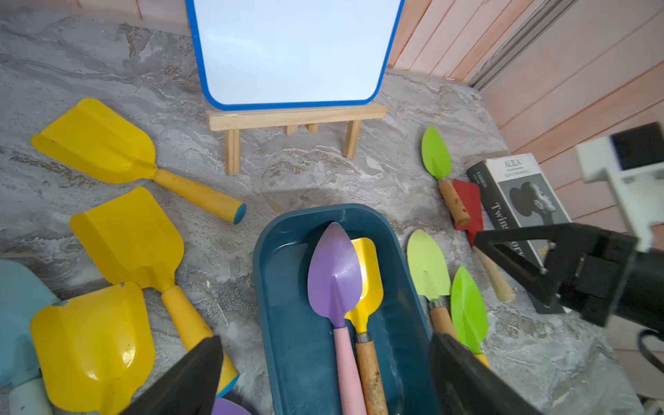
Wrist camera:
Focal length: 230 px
Q: Tell the distance of the fingers tips to the yellow shovel at pixel 91,139.
A: 12.3 inches.
Q: Sideways distance, fingertips to the purple shovel at pixel 335,274?
A: Right: 0.5 inches.
Q: how far r the fingers from the red shovel at pixel 467,189
A: 17.3 inches.
Q: How far must the end effector move forward until its tips are level with the purple shovel at pixel 335,274?
A: 6.2 inches.
